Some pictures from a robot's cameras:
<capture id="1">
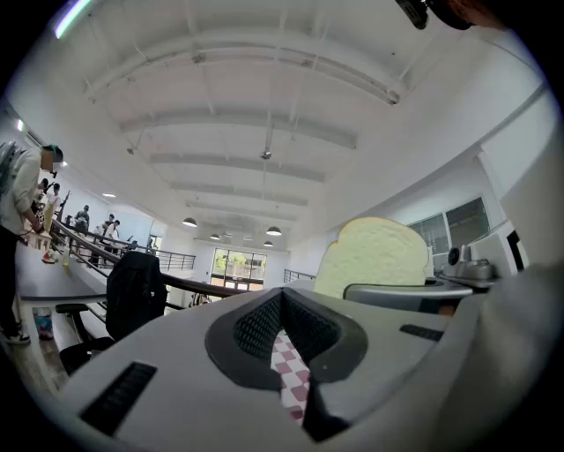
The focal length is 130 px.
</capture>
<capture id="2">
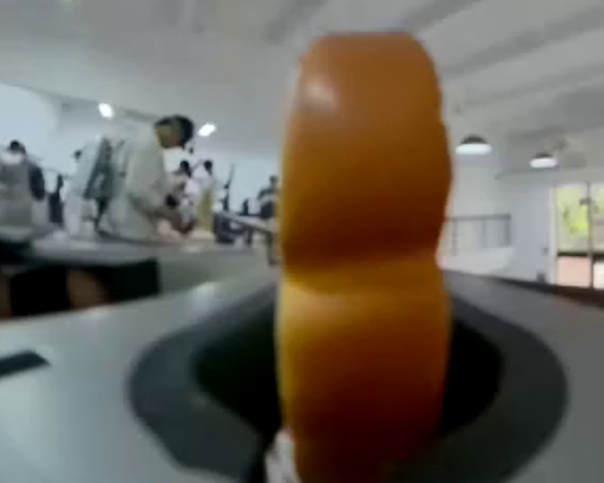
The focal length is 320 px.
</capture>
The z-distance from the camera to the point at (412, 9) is 254 cm.
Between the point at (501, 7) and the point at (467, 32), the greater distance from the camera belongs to the point at (467, 32).
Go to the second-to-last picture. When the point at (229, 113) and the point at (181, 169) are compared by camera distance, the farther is the point at (181, 169).
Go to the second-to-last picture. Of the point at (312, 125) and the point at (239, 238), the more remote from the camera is the point at (239, 238).
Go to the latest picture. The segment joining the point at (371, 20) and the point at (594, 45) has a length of 272 cm.
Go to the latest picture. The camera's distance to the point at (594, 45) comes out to 221 cm.
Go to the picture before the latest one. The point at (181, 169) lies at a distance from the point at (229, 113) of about 227 cm.
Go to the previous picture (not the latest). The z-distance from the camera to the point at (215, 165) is 278 cm.
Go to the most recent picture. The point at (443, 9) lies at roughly 236 cm from the camera.
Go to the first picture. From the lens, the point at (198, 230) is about 563 cm away.
